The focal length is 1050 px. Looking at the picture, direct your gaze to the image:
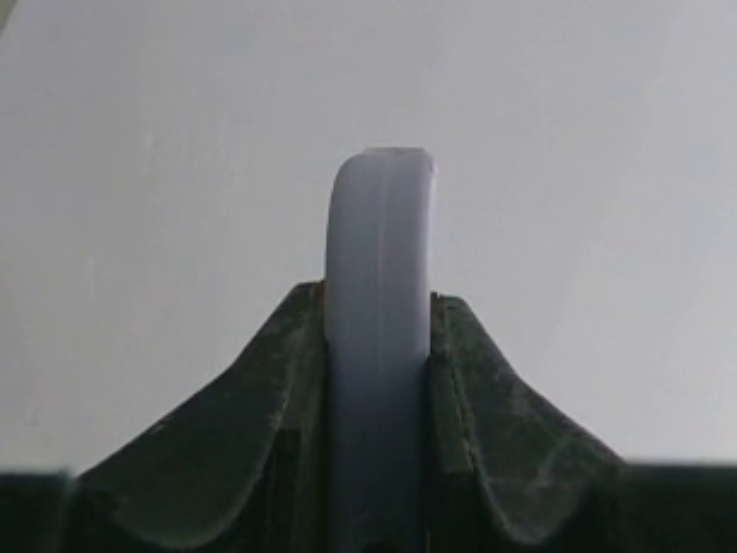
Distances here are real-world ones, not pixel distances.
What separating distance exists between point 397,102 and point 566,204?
0.169 metres

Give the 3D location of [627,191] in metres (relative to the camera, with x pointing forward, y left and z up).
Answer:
(0.892, -0.223, 0.074)

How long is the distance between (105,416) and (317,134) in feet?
0.908

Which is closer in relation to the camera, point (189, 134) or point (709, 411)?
point (189, 134)

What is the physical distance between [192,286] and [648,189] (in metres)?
0.396

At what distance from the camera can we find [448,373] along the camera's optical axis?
10.7cm

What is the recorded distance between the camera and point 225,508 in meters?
0.071

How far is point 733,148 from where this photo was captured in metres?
0.907

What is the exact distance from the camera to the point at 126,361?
825 mm

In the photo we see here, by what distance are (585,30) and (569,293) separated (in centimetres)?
22.5

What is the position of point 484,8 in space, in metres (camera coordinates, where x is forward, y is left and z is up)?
(0.856, -0.098, 0.225)

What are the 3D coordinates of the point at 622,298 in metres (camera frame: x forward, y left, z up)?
(0.899, -0.219, -0.017)

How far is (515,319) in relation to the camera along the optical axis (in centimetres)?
88.2

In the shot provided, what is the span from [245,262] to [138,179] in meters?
0.105

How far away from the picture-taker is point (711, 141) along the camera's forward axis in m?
0.903

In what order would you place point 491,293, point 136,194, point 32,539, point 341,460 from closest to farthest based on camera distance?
point 32,539 < point 341,460 < point 136,194 < point 491,293

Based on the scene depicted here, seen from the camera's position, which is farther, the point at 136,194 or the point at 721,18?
the point at 721,18

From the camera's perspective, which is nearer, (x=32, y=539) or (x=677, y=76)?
(x=32, y=539)

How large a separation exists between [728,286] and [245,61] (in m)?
0.462

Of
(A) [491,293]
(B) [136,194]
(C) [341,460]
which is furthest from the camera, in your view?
(A) [491,293]

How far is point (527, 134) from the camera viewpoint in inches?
34.32

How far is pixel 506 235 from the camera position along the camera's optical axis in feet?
2.870

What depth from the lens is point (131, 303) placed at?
2.698 ft
